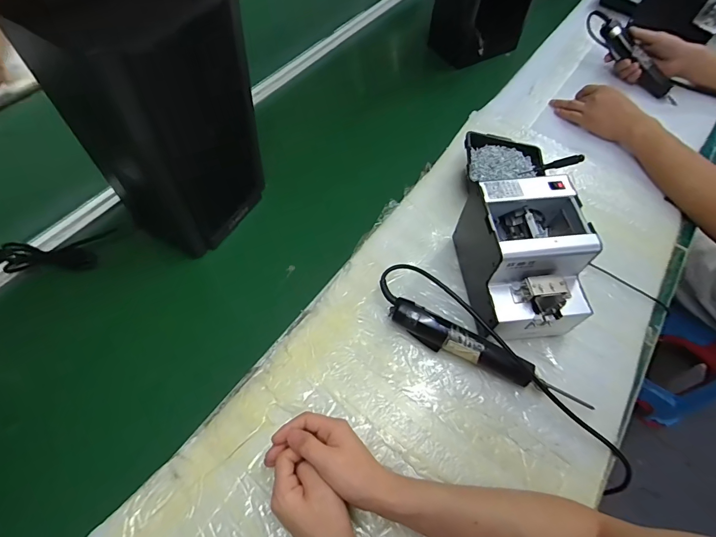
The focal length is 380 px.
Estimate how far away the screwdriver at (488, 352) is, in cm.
50.7
